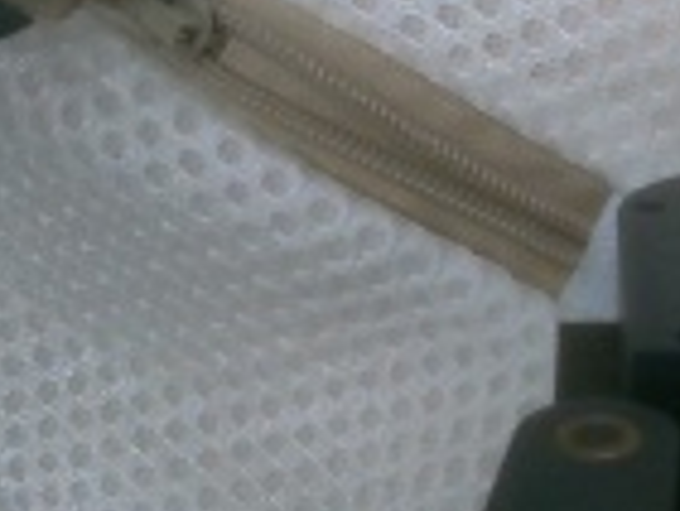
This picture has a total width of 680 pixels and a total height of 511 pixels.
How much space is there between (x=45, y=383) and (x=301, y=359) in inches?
1.30

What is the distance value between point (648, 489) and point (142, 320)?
0.09 metres

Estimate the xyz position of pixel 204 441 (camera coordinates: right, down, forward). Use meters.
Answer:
(-0.015, 0.021, 0.131)

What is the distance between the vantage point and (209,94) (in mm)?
126

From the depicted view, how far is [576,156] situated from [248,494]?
0.05 m

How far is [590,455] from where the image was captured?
63 millimetres

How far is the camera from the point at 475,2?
115 millimetres

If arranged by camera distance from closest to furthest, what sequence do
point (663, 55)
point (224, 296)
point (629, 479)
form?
point (629, 479)
point (663, 55)
point (224, 296)

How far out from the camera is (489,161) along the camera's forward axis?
0.12m

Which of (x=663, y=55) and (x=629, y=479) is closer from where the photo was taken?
(x=629, y=479)

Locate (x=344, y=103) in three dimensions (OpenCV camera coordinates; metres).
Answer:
(0.001, -0.017, 0.120)

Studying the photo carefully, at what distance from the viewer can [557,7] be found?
111 millimetres

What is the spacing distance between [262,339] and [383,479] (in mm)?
22

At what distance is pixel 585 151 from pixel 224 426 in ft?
0.17

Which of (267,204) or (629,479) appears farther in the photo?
(267,204)

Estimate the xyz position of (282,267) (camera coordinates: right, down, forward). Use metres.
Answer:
(-0.006, 0.001, 0.125)

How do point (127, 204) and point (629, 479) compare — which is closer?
point (629, 479)

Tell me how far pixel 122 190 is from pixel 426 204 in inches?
1.46

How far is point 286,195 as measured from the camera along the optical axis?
12.2cm

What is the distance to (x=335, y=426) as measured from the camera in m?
0.12

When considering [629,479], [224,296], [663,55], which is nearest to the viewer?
[629,479]

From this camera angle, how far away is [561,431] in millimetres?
67

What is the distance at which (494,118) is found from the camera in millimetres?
116
